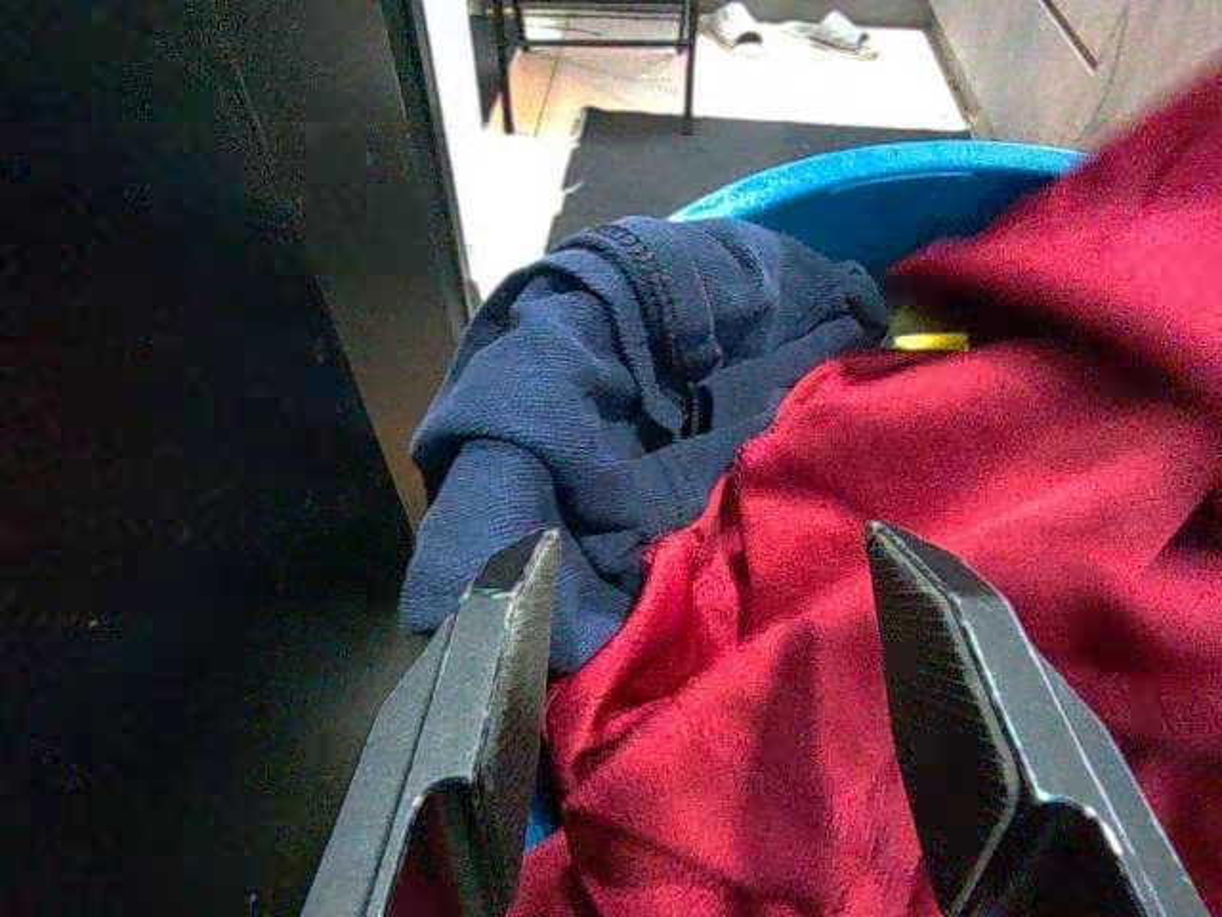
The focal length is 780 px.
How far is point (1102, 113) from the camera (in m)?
1.077
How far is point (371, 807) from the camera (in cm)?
6.6
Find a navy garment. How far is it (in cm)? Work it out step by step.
Position in the image: (617, 371)
Endpoints: (483, 307), (702, 507)
Apparent span = √((702 - 483)² + (507 - 307)²) = 297 px
True span ≈ 8.2 cm
Distance = focal length × true span / apparent span = 780 × 8.2 / 297 = 21.5 cm
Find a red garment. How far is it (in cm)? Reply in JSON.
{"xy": [722, 755], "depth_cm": 12.7}
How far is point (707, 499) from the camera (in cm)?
21.8
